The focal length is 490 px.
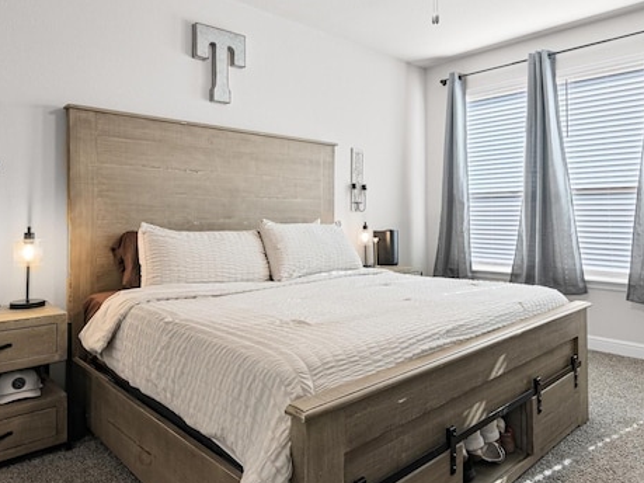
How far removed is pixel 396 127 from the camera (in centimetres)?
473

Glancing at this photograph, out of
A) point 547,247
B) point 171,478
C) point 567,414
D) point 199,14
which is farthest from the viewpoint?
point 547,247

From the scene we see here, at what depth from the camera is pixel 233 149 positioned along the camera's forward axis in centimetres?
342

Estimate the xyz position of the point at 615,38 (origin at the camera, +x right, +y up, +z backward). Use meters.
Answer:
(2.28, 1.58, -3.52)

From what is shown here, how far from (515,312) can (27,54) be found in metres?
2.81

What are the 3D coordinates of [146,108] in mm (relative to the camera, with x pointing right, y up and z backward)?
(-1084, 833, -3117)

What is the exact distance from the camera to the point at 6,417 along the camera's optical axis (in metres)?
2.32

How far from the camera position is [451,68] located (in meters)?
4.68

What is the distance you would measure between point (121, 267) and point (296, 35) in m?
2.22

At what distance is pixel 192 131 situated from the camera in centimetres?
323

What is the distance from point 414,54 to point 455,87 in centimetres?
50

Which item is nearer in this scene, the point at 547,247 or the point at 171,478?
the point at 171,478

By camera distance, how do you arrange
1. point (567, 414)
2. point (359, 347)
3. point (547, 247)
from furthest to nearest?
point (547, 247), point (567, 414), point (359, 347)

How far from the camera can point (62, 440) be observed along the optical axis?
244 centimetres

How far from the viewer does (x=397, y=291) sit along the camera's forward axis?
2507 millimetres

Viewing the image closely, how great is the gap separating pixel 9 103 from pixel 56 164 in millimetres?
373

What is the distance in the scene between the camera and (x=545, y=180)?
12.7 feet

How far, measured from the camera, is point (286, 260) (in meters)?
3.02

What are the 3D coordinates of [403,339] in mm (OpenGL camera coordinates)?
(273, -320, -1625)

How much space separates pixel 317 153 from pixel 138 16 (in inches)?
61.5

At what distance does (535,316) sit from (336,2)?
2.56m

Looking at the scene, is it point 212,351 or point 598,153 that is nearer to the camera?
point 212,351

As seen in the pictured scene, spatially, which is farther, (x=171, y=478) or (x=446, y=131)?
(x=446, y=131)
